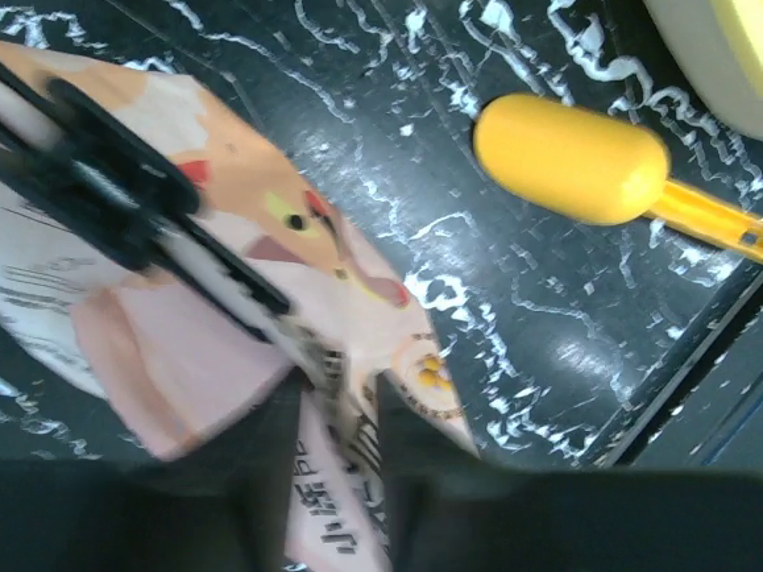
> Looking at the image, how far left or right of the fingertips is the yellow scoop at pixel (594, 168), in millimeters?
142 mm right, approximately.
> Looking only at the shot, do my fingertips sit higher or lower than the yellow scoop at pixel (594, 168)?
The fingertips are lower in the shot.
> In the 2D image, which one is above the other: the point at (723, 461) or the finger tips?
The finger tips appear above the point at (723, 461) in the 2D image.
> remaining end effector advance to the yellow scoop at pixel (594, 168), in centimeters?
It's 16.7 cm.
